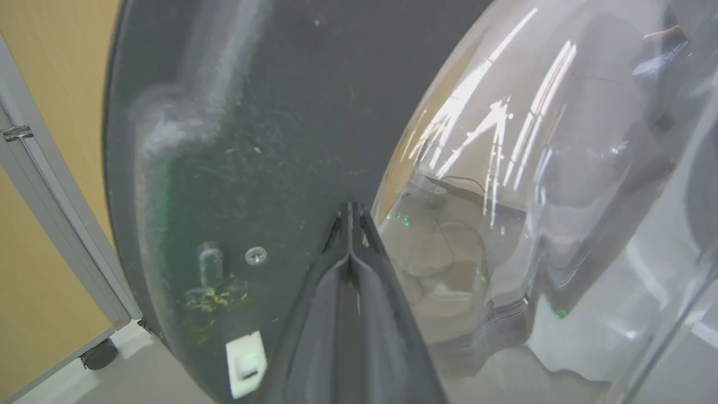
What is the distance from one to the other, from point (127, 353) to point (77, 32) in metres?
0.367

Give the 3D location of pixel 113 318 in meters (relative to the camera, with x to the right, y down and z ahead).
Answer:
(-0.297, 0.150, 0.322)

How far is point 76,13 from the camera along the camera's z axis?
0.222 m

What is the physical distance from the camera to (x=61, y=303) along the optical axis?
276 mm

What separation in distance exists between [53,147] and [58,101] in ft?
0.142

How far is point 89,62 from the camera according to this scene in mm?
242

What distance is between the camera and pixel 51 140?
0.785ft

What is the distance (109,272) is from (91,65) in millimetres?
224

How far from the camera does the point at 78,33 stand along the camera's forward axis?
0.230 metres

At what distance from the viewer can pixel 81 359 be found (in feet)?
1.015

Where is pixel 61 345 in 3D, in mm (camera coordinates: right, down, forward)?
(-330, 168, 285)

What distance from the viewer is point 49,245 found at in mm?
258

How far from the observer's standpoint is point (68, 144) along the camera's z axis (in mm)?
249

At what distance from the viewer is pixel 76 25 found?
226 millimetres

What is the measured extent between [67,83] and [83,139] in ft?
0.172

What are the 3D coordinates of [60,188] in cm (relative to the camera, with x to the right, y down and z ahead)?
(-29.0, -0.8, 25.5)
